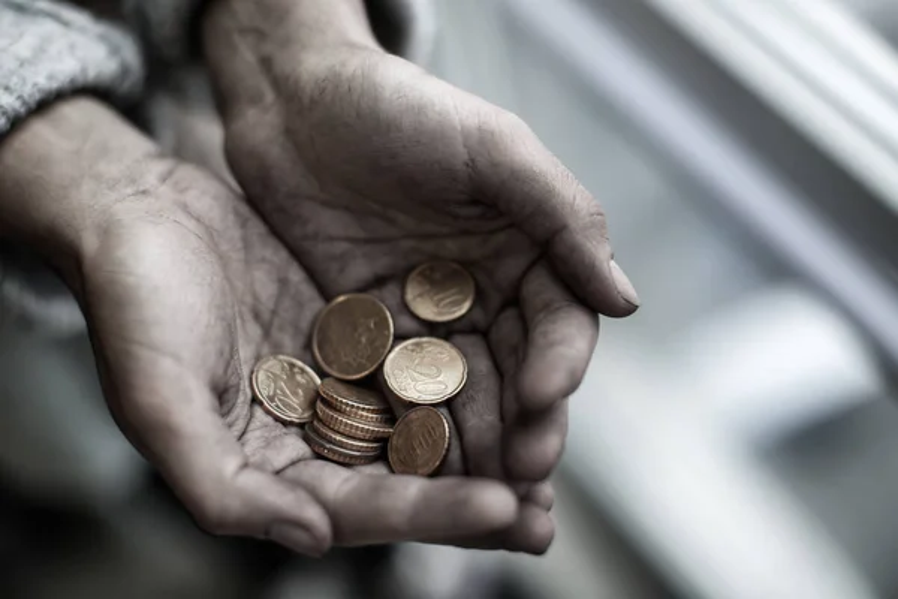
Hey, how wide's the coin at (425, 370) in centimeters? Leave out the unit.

2.1

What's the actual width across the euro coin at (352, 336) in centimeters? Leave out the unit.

2.4

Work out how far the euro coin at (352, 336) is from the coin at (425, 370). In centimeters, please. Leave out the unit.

2.5

